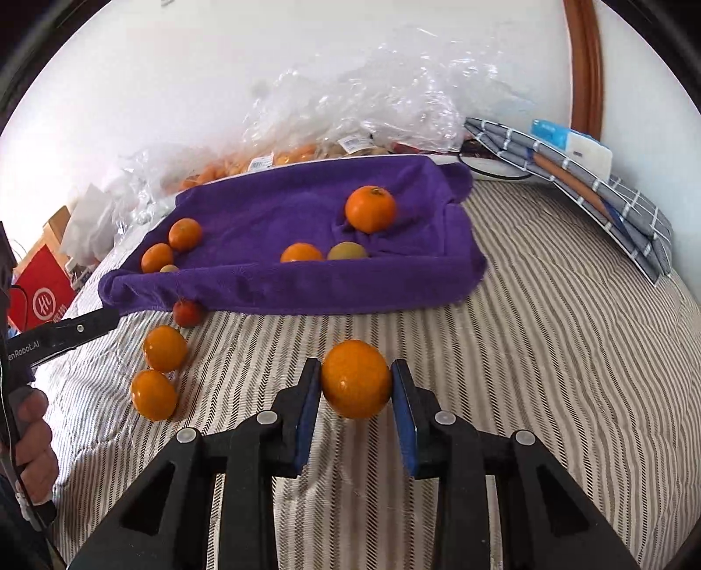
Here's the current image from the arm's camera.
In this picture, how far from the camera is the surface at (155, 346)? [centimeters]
14.5 cm
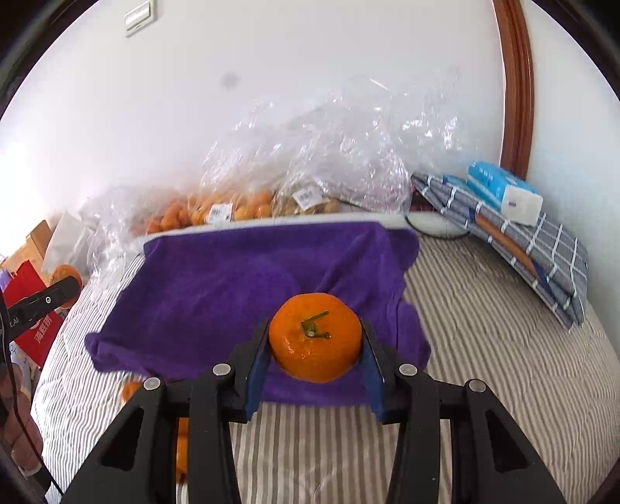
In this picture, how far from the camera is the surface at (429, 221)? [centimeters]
30.7 cm
